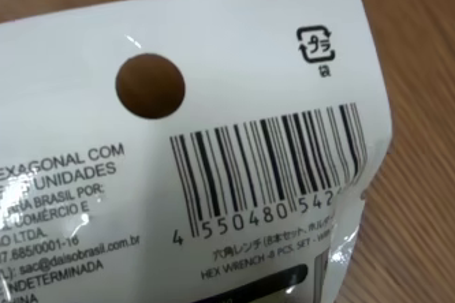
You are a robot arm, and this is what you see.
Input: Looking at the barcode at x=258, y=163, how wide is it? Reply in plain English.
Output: In reality, the barcode at x=258, y=163 is 1.3 centimetres wide.
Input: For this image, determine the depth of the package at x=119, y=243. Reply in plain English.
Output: The package at x=119, y=243 lies at roughly 6.0 centimetres from the camera.
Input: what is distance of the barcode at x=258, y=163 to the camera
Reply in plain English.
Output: The estimated depth of the barcode at x=258, y=163 from the camera is 6.6 centimetres.
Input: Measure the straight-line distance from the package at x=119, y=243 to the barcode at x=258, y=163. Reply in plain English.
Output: The package at x=119, y=243 and the barcode at x=258, y=163 sit about 2.3 centimetres from each other.
